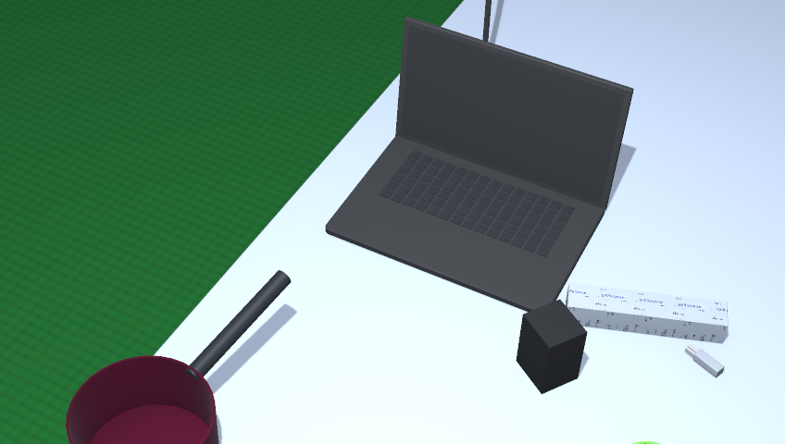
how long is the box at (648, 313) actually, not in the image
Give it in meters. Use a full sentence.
The span of the box at (648, 313) along its longest direction is 0.21m.
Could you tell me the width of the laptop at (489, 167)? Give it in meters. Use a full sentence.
Measured across, the laptop at (489, 167) comes to 0.34m.
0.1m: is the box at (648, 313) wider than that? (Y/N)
N.
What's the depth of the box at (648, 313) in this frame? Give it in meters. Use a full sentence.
Relative to the camera, the box at (648, 313) sits at a depth of 1.61m.
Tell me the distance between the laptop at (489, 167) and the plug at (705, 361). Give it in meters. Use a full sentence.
The actual distance between the laptop at (489, 167) and the plug at (705, 361) is close to 0.45m.
